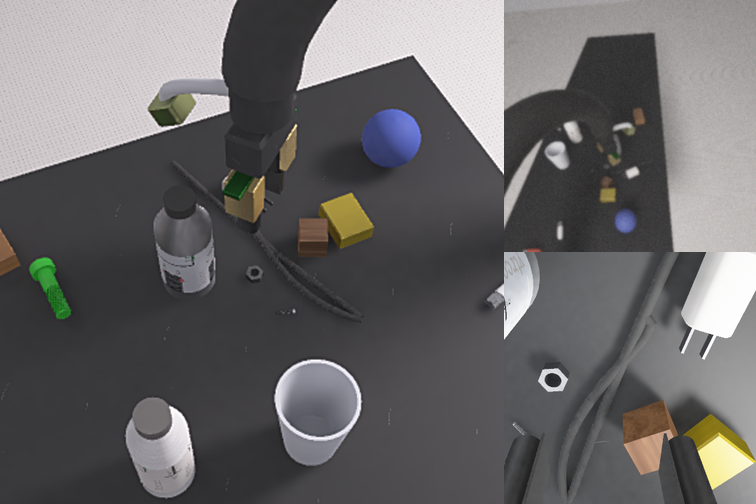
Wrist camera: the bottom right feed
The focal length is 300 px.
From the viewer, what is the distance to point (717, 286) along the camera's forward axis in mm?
140

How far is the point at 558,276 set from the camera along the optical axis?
15.7cm

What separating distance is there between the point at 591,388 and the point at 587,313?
0.051m

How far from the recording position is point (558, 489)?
245 mm

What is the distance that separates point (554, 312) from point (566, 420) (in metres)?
0.078

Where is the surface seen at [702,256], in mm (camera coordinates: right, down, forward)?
(37, -62, 155)

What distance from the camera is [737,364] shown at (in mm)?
189

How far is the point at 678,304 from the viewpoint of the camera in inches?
6.61

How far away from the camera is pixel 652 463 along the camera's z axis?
0.190 m

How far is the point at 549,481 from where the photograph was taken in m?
0.239

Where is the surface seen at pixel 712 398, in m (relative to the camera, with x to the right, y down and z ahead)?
(0.055, 0.014, 0.202)

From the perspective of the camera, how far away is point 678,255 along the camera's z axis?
15.5 centimetres

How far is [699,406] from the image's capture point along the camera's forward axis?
0.205m

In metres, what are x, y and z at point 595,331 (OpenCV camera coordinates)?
(-0.020, -0.027, 0.174)
